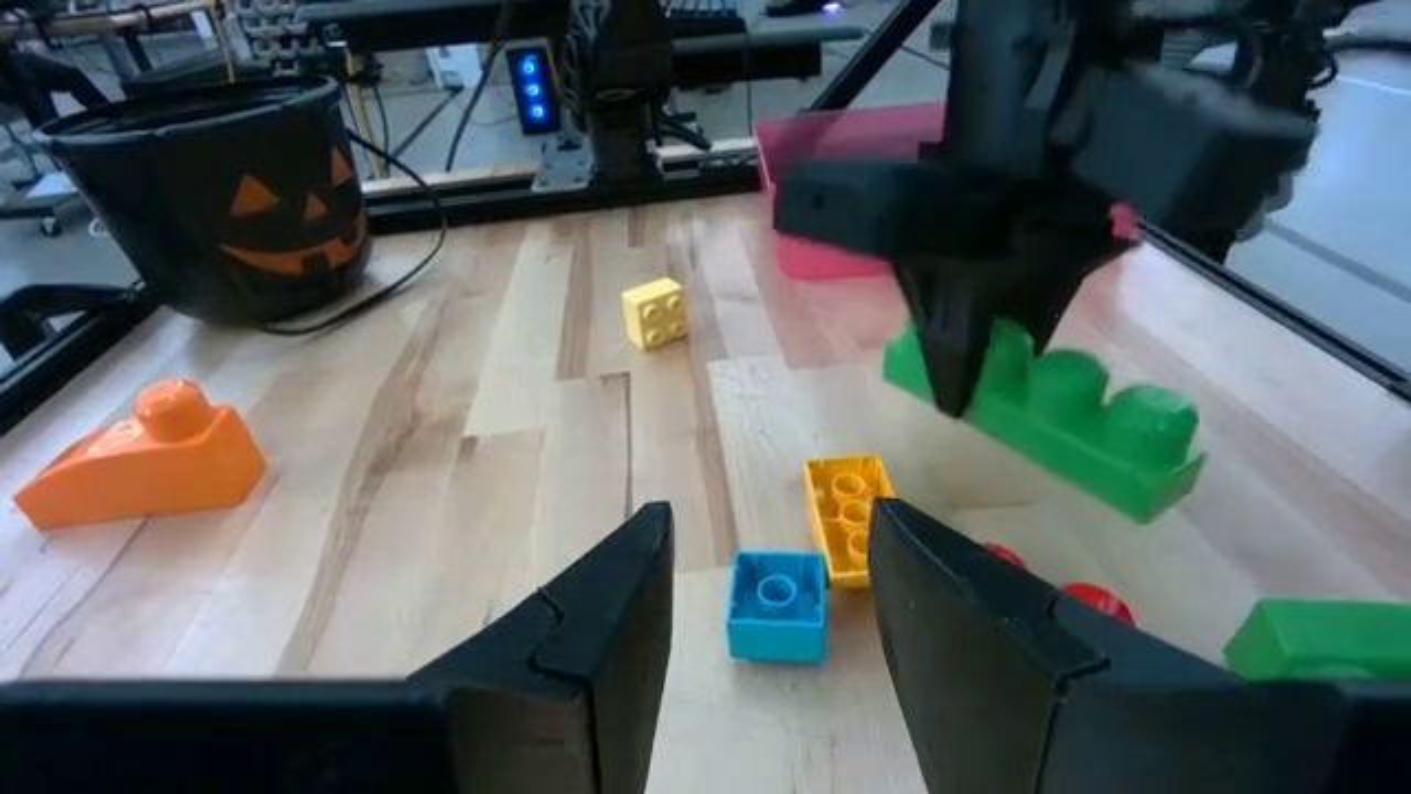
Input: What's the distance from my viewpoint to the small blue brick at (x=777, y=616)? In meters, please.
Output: Approximately 0.234 m.
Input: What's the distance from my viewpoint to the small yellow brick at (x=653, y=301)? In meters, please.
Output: Approximately 0.415 m.
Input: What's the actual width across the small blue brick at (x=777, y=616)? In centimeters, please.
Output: Approximately 3.2 cm.
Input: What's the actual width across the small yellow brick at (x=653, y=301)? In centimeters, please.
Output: Approximately 3.7 cm.
